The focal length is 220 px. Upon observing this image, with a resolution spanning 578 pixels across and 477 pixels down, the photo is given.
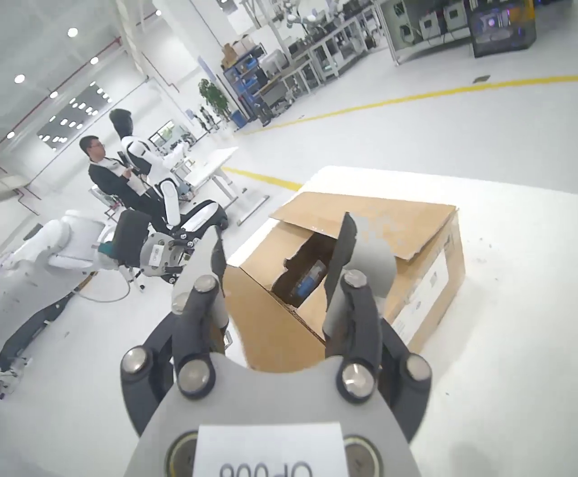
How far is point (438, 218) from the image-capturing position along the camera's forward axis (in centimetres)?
26.1

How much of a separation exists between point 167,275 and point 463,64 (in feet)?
10.097

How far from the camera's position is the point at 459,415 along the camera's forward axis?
241 mm

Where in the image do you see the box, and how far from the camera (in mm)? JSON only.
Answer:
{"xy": [420, 253], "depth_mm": 252}

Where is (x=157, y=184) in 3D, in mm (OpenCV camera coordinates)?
(-1245, -447, 2150)

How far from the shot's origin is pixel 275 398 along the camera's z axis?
0.175 feet

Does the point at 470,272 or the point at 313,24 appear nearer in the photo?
the point at 470,272

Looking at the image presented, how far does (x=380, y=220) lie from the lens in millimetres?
312

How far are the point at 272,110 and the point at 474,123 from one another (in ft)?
15.131

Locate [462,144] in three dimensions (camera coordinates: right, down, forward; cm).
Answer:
(119.9, -56.1, 133.6)

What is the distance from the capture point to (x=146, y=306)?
7.580 ft

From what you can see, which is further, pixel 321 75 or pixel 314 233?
pixel 321 75

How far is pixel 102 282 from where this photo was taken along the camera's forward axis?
12.235ft

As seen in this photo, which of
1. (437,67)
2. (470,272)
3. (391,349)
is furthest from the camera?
(437,67)

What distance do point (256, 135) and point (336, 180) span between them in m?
4.623

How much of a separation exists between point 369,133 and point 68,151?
262.73 inches

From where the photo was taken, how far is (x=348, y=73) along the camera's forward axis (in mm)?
4066

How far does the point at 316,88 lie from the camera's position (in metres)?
4.632
